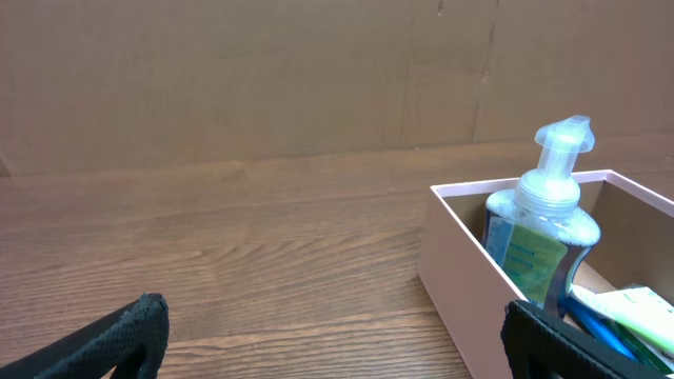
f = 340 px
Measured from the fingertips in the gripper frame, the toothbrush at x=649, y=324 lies 239 millimetres right, 134 millimetres down and 118 millimetres forward.
